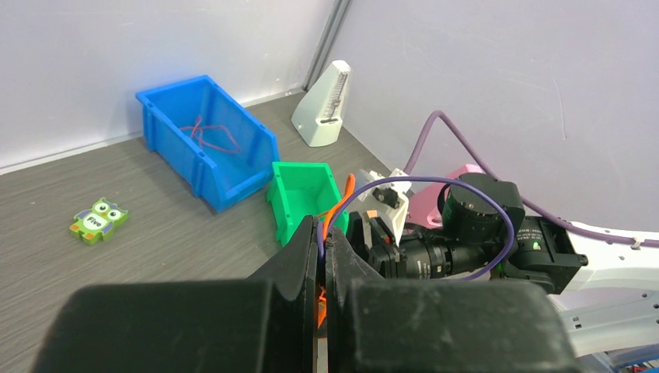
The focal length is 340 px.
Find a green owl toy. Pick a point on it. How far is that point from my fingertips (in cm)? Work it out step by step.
Where the fingertips would meet: at (322, 228), depth ≈ 14.9 cm
Green owl toy: at (95, 225), depth ≈ 50.5 cm
Ahead = object depth - fingertip depth = 50.5 - 14.9 = 35.6 cm
Right of the fingertips ≈ -35.2 cm
Down from the fingertips ≈ 4.0 cm
Total distance = √(ahead² + right² + down²) = √(35.6² + (-35.2)² + 4.0²) = 50.2 cm
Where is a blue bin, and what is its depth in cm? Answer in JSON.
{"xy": [214, 180], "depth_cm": 55.6}
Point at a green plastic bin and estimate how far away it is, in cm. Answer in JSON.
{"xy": [303, 194], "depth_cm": 72.3}
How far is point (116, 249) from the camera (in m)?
0.514
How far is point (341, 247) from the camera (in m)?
0.105
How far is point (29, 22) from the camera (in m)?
0.434
